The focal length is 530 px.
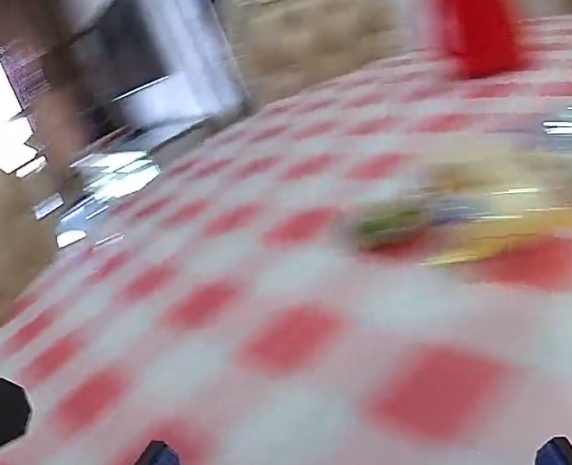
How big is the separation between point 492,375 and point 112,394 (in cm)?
26.3

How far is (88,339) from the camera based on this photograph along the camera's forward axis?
462 mm

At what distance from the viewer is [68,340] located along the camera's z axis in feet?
1.572

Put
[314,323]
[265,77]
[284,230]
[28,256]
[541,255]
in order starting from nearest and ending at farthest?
[541,255] → [314,323] → [284,230] → [28,256] → [265,77]

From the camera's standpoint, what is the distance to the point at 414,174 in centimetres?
48.8

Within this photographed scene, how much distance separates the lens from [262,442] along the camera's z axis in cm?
26.0

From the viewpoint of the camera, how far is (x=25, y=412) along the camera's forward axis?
145mm

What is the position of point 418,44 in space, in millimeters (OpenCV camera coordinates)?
(389, -591, 1545)

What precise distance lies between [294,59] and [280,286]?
117.1 cm

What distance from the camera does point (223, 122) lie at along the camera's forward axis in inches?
128.06

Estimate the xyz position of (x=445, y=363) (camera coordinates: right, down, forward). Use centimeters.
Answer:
(8.1, 6.6, 25.7)

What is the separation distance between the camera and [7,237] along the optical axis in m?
1.204

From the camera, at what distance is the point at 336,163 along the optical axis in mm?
598

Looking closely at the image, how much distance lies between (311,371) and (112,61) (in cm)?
451.6

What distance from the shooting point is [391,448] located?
0.222 m

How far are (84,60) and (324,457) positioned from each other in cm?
536.4

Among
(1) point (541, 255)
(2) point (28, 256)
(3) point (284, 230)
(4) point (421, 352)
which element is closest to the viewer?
(4) point (421, 352)

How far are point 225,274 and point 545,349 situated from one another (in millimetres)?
285

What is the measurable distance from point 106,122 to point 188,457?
5.315m

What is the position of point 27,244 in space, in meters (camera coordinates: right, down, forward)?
(-0.663, 0.011, 1.250)

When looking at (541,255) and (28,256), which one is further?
(28,256)

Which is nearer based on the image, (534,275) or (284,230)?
(534,275)
